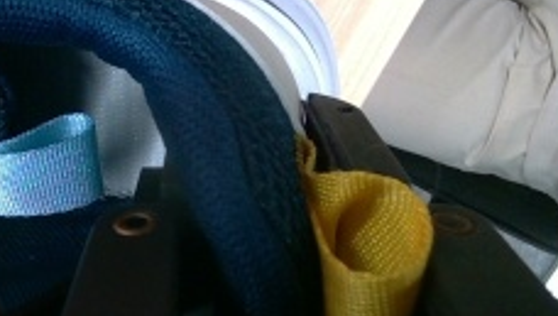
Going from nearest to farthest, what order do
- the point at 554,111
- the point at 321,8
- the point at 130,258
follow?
1. the point at 130,258
2. the point at 321,8
3. the point at 554,111

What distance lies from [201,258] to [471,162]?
23.15 inches

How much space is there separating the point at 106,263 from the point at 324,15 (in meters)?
0.41

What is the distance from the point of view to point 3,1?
0.230ft

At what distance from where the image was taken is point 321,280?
0.250 ft

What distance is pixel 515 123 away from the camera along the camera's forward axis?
0.57 meters

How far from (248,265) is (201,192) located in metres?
0.01

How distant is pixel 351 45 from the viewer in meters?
0.46

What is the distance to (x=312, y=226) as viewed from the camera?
78 mm

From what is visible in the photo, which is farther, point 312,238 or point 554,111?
point 554,111

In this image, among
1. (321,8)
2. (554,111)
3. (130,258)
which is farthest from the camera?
(554,111)

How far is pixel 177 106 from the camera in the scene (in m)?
0.07

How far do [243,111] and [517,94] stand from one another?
1.798ft

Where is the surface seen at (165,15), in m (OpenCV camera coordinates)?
(-0.017, -0.021, 0.076)

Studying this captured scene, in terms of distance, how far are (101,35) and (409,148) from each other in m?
0.59

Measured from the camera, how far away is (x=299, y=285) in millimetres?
75

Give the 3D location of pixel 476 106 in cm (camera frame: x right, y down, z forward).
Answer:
(20.1, -5.5, 57.5)

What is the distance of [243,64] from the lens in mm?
80

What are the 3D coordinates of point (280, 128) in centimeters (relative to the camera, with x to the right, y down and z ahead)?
(0.0, -0.4, 7.9)

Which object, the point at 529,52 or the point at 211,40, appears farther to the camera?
the point at 529,52

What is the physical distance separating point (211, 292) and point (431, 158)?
60.0cm

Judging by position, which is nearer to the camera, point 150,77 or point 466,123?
point 150,77

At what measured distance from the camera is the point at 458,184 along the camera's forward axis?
2.253 feet
